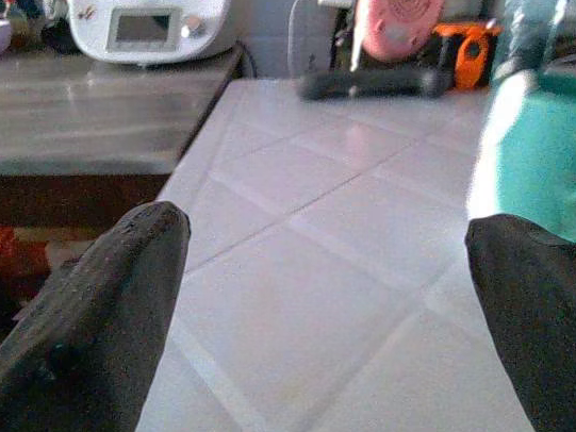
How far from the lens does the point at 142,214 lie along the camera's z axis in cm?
8.7

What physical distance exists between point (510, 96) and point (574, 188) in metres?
0.054

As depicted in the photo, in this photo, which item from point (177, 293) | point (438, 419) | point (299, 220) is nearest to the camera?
point (177, 293)

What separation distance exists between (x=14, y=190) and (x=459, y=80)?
0.565 metres

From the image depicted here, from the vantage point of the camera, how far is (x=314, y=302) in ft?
0.729

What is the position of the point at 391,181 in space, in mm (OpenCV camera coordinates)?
(83, -28, 347)

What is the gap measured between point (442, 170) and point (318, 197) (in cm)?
11.7

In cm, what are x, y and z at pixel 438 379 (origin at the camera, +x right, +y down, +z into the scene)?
(6.2, 6.8, 18.1)

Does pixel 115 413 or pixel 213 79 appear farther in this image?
pixel 213 79

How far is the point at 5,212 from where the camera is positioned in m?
0.445

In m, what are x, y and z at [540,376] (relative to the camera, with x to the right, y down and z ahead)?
(0.043, 0.027, 0.075)

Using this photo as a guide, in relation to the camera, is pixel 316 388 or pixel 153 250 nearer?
pixel 153 250

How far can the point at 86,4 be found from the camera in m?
0.738

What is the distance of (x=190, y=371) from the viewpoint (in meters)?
0.185

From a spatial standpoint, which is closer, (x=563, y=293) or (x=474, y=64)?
(x=563, y=293)

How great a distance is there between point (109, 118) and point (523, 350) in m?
0.514

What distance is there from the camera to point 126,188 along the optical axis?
41.9 centimetres

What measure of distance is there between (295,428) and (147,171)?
30.0cm

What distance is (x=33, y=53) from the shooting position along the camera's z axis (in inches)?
35.81

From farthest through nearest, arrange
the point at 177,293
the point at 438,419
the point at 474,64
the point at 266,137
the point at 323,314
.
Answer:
the point at 474,64
the point at 266,137
the point at 323,314
the point at 438,419
the point at 177,293

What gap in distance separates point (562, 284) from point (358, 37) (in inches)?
25.10

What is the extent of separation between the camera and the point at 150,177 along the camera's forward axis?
0.405 meters

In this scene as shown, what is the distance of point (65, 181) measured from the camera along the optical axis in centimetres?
41.3
